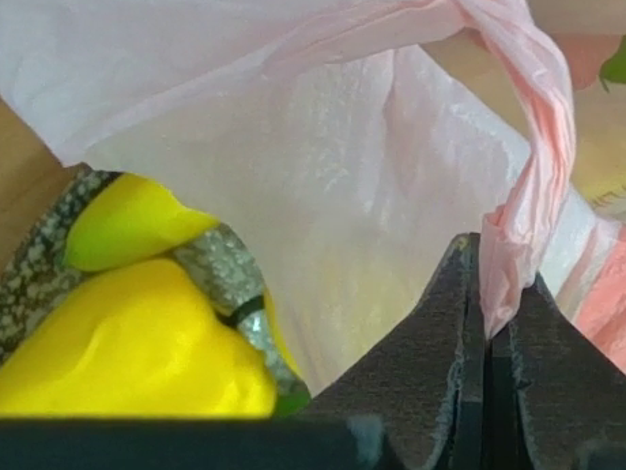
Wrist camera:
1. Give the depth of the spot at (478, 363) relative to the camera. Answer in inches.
Roughly 3.7 in from the viewpoint.
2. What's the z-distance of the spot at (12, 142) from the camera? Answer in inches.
Roughly 13.0 in from the viewpoint.
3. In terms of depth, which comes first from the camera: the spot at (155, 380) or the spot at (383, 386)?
The spot at (383, 386) is nearer.
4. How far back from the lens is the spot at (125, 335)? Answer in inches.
Depth: 11.1 in.
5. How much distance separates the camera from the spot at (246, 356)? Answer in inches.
I'd estimate 11.8 in.
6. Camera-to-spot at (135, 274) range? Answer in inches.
Estimated at 11.8 in.
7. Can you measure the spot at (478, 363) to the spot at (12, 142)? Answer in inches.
Roughly 10.6 in.
